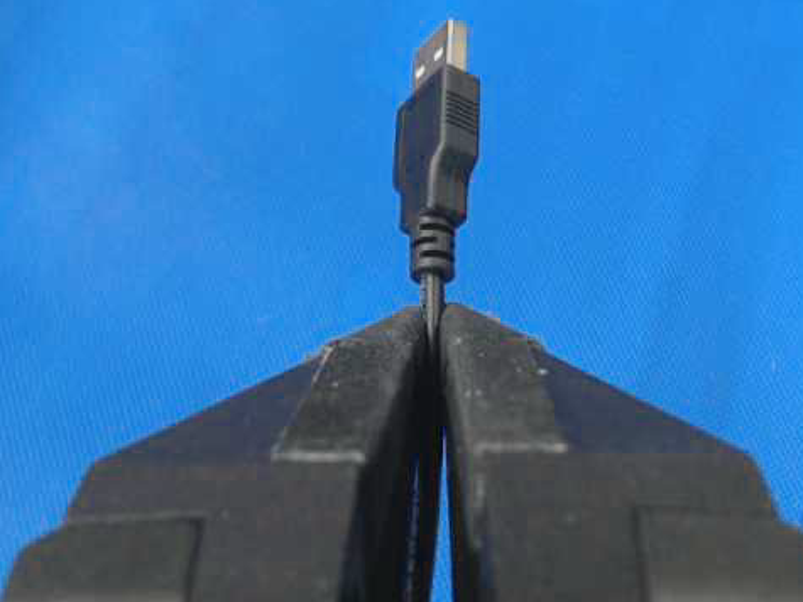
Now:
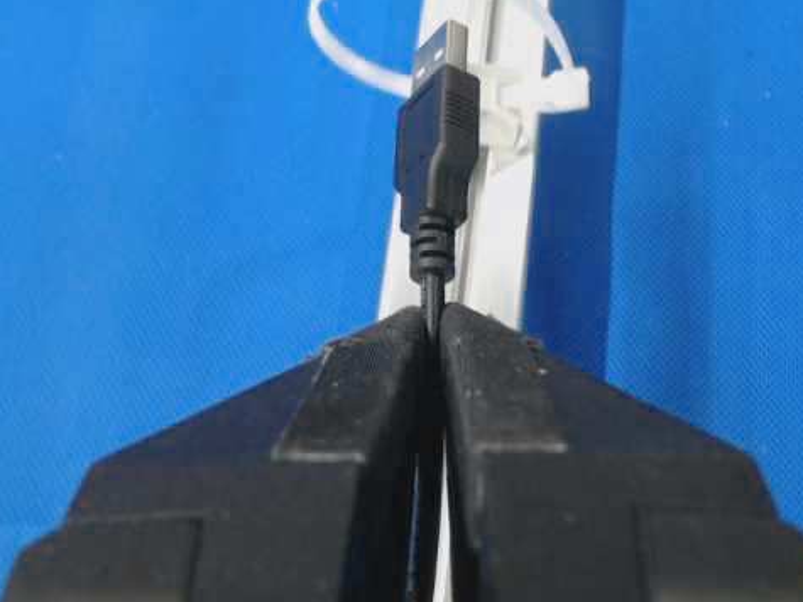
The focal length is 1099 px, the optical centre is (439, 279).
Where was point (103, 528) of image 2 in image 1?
on the gripper
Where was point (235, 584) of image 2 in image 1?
on the gripper
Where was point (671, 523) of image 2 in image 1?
on the gripper
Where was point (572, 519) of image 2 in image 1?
on the gripper
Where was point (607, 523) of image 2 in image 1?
on the gripper
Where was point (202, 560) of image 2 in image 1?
on the gripper
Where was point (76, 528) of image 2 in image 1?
on the gripper
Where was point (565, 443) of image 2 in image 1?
on the gripper
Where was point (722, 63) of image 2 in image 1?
out of view
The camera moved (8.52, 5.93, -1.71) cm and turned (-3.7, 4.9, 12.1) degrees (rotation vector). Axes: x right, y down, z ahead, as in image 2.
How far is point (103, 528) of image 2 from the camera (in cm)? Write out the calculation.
Same point in image 1: it moves with the camera, so can't triangulate
Estimated depth ≈ 8.3 cm
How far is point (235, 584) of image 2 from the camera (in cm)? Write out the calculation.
Same point in image 1: it moves with the camera, so can't triangulate
Estimated depth ≈ 7.9 cm
